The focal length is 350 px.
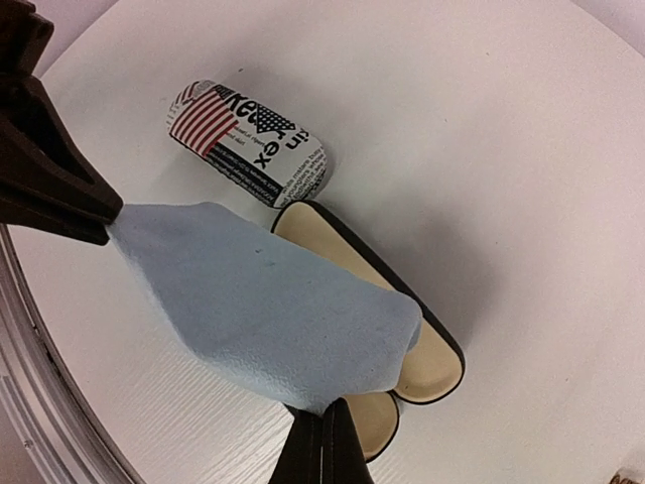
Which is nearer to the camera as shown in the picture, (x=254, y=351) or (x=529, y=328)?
(x=254, y=351)

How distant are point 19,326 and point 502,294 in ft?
1.54

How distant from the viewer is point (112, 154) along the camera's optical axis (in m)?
0.31

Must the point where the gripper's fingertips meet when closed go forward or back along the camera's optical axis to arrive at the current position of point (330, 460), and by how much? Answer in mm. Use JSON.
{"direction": "back", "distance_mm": 29}

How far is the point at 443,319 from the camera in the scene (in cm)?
23.0

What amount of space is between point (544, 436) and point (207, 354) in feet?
0.83

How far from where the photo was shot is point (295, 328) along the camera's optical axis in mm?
103

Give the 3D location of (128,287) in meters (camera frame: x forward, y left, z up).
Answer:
(0.274, 0.165, -0.040)

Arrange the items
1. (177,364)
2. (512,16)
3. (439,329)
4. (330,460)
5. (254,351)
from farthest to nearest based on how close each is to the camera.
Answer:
(512,16) > (177,364) > (439,329) > (254,351) > (330,460)

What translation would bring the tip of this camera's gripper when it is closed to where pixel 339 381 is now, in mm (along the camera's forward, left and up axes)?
(-3, -7, 14)

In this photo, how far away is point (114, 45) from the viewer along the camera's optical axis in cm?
36.7

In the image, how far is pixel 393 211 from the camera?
0.832 feet

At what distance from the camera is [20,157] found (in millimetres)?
81

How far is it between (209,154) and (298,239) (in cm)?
9.9

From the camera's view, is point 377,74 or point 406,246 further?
point 377,74

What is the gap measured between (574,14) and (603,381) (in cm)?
40.6

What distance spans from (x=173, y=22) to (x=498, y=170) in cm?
40.8

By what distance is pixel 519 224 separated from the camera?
23.6cm

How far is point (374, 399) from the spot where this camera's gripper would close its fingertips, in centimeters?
13.2

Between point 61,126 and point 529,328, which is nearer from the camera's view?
point 61,126

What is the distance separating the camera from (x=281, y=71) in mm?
302

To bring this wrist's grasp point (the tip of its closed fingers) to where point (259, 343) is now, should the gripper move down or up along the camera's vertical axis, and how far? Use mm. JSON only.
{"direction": "up", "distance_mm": 23}

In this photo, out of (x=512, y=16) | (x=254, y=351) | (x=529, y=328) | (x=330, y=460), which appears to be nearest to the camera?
(x=330, y=460)

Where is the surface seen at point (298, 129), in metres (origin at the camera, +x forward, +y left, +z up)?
(0.243, 0.012, 0.082)

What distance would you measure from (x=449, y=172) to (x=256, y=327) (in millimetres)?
211

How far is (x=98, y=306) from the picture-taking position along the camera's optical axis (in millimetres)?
275

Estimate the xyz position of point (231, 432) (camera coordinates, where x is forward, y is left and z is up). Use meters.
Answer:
(0.232, 0.064, -0.144)
